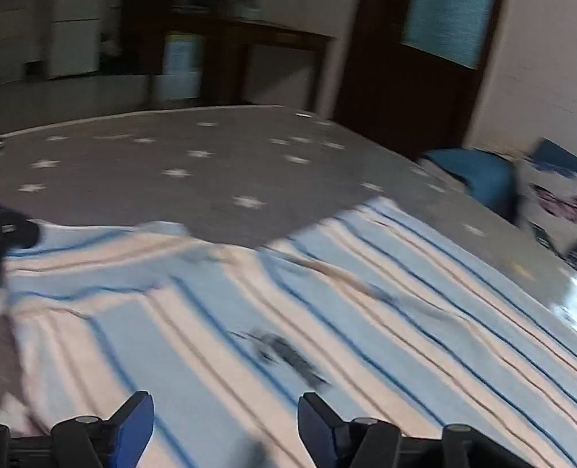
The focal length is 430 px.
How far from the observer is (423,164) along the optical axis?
1.307 meters

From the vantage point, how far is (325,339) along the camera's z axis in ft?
0.853

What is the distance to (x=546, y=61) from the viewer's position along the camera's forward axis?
5.220 ft

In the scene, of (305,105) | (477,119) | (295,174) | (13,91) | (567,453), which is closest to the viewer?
(567,453)

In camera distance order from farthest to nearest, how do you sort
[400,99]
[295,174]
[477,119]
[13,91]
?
[13,91]
[400,99]
[477,119]
[295,174]

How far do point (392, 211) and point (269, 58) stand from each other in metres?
2.642

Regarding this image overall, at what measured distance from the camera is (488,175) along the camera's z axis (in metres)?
1.341

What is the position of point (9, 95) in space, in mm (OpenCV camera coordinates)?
(-2376, -1345, 3047)

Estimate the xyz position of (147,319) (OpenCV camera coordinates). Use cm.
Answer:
(-8.2, 4.9, 23.5)

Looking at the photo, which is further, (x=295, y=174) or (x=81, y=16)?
(x=81, y=16)

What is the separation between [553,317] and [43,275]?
45.6 cm

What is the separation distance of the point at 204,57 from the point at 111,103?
87.4 cm

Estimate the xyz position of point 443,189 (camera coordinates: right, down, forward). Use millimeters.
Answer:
(229, -71, 600)

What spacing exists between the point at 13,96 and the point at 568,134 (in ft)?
13.053

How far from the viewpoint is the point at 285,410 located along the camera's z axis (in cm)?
20.5

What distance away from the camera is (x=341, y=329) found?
273 mm

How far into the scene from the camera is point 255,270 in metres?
0.294

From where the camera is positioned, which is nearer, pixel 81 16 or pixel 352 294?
pixel 352 294

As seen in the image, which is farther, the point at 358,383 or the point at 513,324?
the point at 513,324

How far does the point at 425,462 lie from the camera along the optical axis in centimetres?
8.3

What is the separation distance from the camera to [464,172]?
1.267 meters

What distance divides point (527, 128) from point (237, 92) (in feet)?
6.776

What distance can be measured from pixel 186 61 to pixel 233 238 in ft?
15.158
